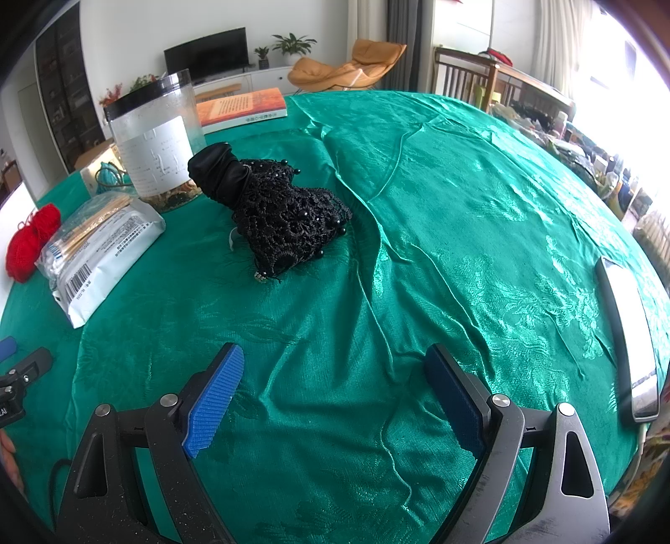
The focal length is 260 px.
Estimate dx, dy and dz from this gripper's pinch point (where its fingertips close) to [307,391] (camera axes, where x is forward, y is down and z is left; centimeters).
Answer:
(-2.4, 1.3, 1.1)

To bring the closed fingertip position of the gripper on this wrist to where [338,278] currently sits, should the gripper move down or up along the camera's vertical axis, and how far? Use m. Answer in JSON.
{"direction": "up", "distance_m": 0.036}

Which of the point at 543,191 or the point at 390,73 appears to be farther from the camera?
the point at 390,73

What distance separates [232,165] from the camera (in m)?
0.14

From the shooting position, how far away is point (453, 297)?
133mm

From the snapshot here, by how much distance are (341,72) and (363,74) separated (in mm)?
161

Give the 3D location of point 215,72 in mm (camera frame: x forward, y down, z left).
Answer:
(1785, -2056, 1170)

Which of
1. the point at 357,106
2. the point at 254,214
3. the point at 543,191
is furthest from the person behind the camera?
the point at 357,106

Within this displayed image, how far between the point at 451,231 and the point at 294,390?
146 millimetres

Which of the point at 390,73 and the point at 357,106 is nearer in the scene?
the point at 357,106

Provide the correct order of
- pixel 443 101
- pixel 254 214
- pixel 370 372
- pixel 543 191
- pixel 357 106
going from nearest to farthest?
pixel 370 372 < pixel 254 214 < pixel 543 191 < pixel 357 106 < pixel 443 101

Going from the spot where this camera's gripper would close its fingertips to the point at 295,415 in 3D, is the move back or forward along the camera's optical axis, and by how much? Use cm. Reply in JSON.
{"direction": "back", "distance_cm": 3.0}

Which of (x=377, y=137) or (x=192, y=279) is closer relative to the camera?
(x=192, y=279)

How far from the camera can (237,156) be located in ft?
0.84

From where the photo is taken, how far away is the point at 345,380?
0.354 feet

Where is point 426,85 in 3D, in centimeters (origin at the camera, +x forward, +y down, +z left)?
(171.1, -169.2, -83.8)

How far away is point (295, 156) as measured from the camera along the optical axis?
24.4 cm

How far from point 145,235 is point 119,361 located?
0.326ft

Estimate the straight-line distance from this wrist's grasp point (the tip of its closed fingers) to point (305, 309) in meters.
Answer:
0.03

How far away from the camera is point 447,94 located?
1628mm

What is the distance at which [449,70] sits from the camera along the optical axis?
1443mm

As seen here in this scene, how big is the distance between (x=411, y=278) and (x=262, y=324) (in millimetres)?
86

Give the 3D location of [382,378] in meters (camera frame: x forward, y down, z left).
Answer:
(0.108, 0.045, -0.023)

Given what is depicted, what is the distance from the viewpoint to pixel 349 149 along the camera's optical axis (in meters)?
0.25

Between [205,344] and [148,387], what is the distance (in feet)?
0.14

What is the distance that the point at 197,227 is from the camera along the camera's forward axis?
0.596ft

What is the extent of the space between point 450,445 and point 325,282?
0.11 meters
